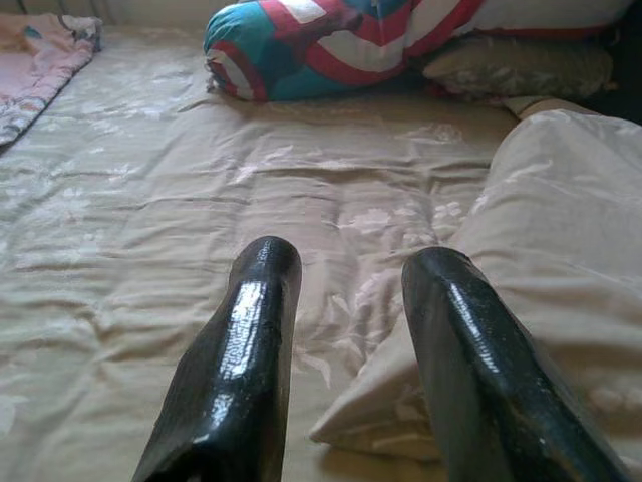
> Check the length of the pillow at (477, 65). In cm, please.
Roughly 43.3 centimeters.
> Would the pillow at (477, 65) go between two walls 9 centimeters apart?
no
